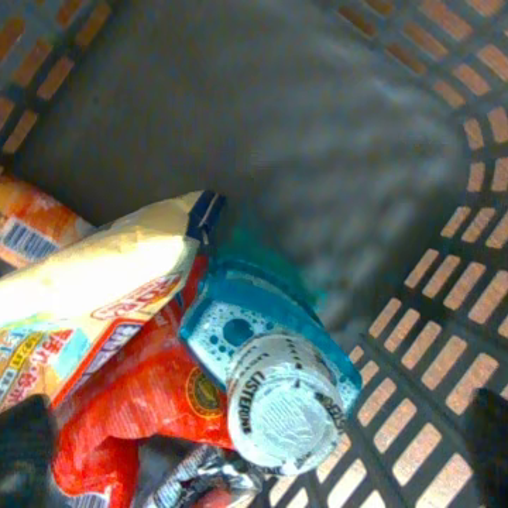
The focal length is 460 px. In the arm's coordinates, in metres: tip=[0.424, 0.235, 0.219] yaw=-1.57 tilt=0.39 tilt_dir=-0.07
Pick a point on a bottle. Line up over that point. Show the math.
Bottle: pixel (264, 347)
Spot straight below the gripper: (257, 377)
Gap right in the picture ≈ 0.002 m
Gap up in the picture ≈ 0.005 m
Picture right, in the arm's axes = (cos(yaw), sin(yaw)) = (cos(-1.57), sin(-1.57)) = (0.001, -1.000)
Picture up, in the arm's axes = (-sin(yaw), cos(yaw)) = (1.000, 0.001)
Move = gap right × picture right + gap up × picture up = 0.002 × (0.001, -1.000) + 0.005 × (1.000, 0.001) = (0.005, -0.002) m
New position = tip + move = (0.424, 0.235) + (0.005, -0.002) = (0.429, 0.233) m
Length of the move = √(0.005² + (-0.002)²) = 0.005 m
Lined up already (within 0.02 m)? 0.005 < 0.02, so yes
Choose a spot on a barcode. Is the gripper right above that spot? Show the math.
Barcode: pixel (23, 239)
Spot straight below the gripper: (257, 377)
Gap right in the picture ≈ -0.118 m
Gap up in the picture ≈ 0.031 m
Picture right, in the arm's axes = (cos(yaw), sin(yaw)) = (cos(-1.57), sin(-1.57)) = (0.001, -1.000)
Picture up, in the arm's axes = (-sin(yaw), cos(yaw)) = (1.000, 0.001)
Move = gap right × picture right + gap up × picture up = -0.118 × (0.001, -1.000) + 0.031 × (1.000, 0.001) = (0.031, 0.118) m
New position = tip + move = (0.424, 0.235) + (0.031, 0.118) = (0.455, 0.353) m
Length of the move = √(0.031² + 0.118²) = 0.122 m
Lined up (within 0.02 m)? 0.122 ≥ 0.02, so no
